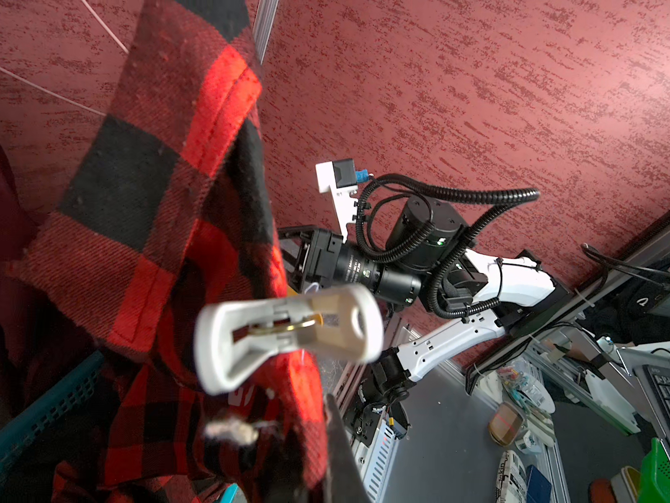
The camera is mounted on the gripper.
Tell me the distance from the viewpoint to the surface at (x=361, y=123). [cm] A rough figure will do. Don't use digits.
Seventy-seven centimetres.

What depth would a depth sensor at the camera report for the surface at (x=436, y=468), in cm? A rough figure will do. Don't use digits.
Sixty-four centimetres.

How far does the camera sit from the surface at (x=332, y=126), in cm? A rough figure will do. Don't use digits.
Eighty centimetres.

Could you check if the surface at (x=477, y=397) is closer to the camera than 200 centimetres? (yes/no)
Yes.

